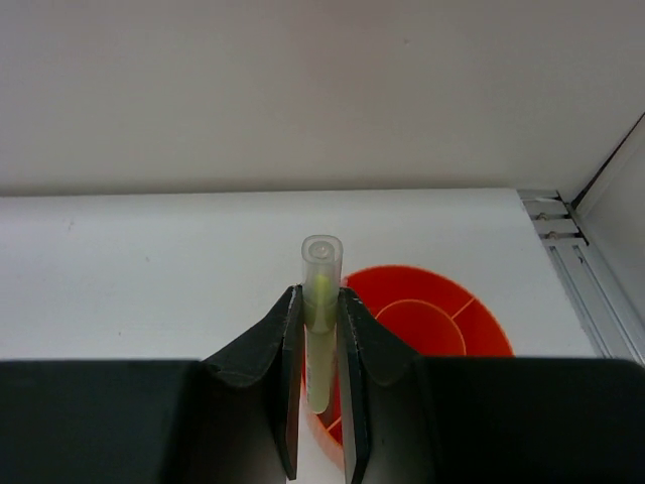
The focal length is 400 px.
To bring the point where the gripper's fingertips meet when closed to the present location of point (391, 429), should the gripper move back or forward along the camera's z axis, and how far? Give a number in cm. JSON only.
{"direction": "back", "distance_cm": 10.0}

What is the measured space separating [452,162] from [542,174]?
129mm

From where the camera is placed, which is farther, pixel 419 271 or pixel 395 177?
pixel 395 177

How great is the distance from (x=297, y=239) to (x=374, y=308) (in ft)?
0.500

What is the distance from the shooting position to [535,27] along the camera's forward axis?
1.119 ft

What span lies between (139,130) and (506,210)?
42.2 centimetres

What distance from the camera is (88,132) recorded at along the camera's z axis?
0.393 meters

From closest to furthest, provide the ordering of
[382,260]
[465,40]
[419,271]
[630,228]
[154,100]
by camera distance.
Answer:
[419,271] → [465,40] → [154,100] → [382,260] → [630,228]

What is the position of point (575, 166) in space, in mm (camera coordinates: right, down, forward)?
(321, -92, 491)

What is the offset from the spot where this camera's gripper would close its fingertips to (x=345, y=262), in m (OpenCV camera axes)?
(0.028, 0.003, 0.272)

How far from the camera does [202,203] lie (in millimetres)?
458

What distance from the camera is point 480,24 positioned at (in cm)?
33.6

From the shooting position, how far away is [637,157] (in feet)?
1.454

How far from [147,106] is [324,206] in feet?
0.690

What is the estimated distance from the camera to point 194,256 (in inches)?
16.34

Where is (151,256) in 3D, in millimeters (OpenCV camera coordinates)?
(-174, 17, 412)

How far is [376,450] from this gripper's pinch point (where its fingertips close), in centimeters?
9.2

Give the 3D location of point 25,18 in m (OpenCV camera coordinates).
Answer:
(-0.227, -0.171, 0.304)

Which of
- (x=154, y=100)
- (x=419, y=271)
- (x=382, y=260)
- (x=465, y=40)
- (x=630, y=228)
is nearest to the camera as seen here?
(x=419, y=271)

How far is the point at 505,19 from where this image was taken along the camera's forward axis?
0.333 metres

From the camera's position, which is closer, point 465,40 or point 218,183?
point 465,40

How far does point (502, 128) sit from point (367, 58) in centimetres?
18.0

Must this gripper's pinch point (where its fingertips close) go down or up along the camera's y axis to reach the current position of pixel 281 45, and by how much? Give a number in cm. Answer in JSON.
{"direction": "up", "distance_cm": 18.7}

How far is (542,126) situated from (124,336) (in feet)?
1.576

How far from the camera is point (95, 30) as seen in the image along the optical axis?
315 mm

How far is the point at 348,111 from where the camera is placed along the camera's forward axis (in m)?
0.399

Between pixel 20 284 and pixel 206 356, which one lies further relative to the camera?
pixel 20 284
